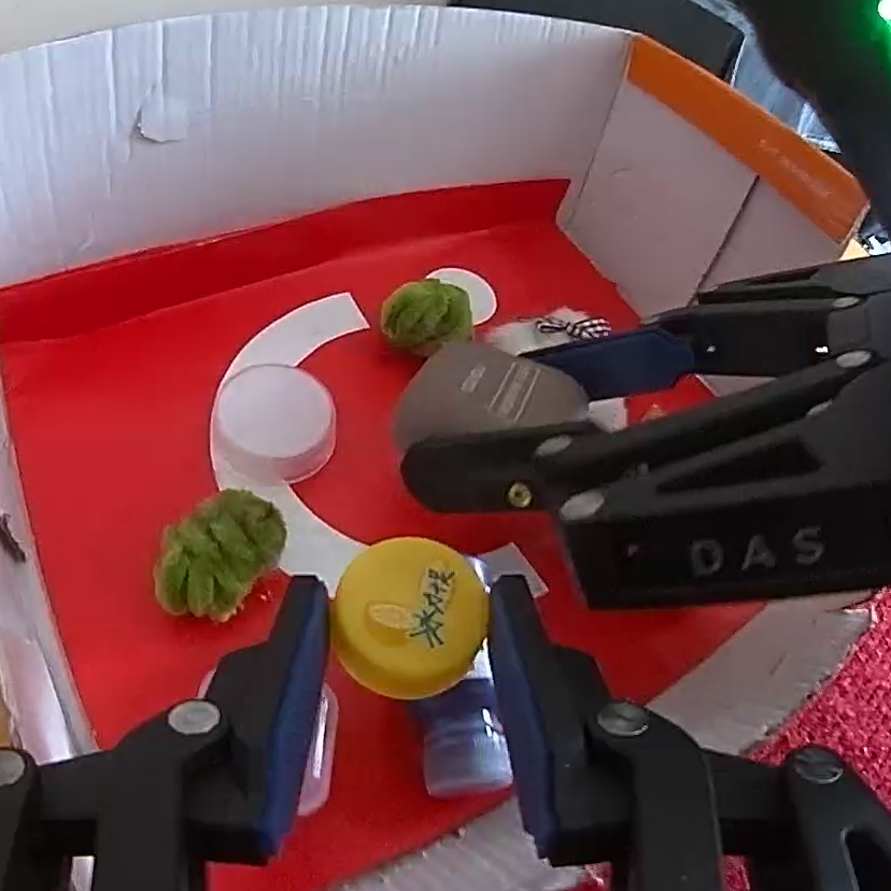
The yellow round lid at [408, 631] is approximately 2.7 centimetres in width.
